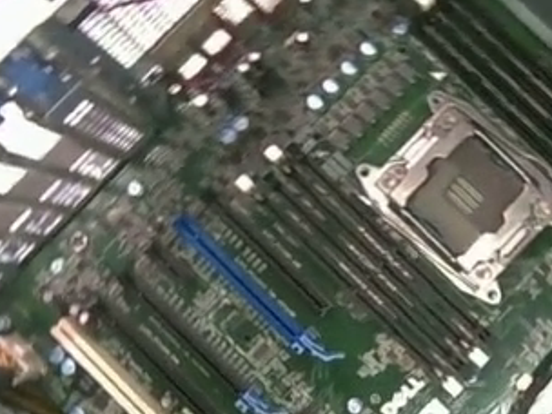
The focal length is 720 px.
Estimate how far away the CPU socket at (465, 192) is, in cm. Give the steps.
Physical size ~ 8.4 cm
Opposite edges: (410, 139), (524, 249)
Apparent size = sqrt((524 - 410)**2 + (249 - 139)**2) = 158 px
Distance = focal length * physical size / apparent size = 720 * 8.4 / 158 = 38.3 cm
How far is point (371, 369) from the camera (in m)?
0.38
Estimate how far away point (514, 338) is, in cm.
38.1
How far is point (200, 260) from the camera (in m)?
0.38
